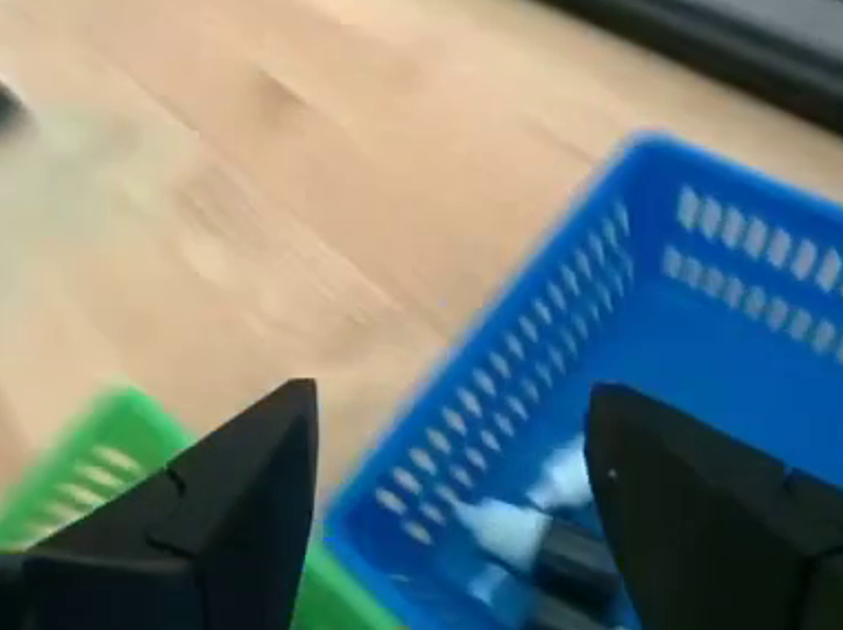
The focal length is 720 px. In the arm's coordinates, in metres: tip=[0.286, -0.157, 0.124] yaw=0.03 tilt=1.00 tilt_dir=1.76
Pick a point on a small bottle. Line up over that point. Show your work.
Small bottle: at (545, 547)
Where the gripper would land: (519, 588)
Gap right in the image ≈ 0.008 m
Gap up in the image ≈ 0.008 m
Image right, in the arm's axes = (cos(yaw), sin(yaw)) = (cos(0.03), sin(0.03)) = (1.000, 0.030)
Image up, in the arm's axes = (-sin(yaw), cos(yaw)) = (-0.030, 1.000)
Move = gap right × image right + gap up × image up = 0.008 × (1.000, 0.030) + 0.008 × (-0.030, 1.000) = (0.008, 0.008) m
Goal = tip + move = (0.286, -0.157) + (0.008, 0.008) = (0.294, -0.149) m
Distance to move = √(0.008² + 0.008²) = 0.011 m
Lined up before the move (within 0.02 m)? 0.011 < 0.02, so yes
